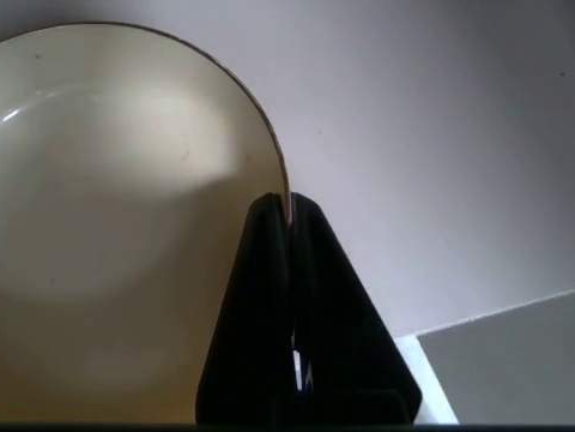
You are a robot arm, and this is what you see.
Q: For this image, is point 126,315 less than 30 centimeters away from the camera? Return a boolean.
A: True
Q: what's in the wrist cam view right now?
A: A black two-finger gripper is at the rim of a cream-coloured round dish on a pale surface.
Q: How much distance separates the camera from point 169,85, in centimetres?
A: 13.7 centimeters.
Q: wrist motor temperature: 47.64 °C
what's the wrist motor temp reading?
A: The wrist motor temperature reads 47.64 °C.
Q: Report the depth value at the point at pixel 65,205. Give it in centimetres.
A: 14.0 centimeters.
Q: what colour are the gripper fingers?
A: Black
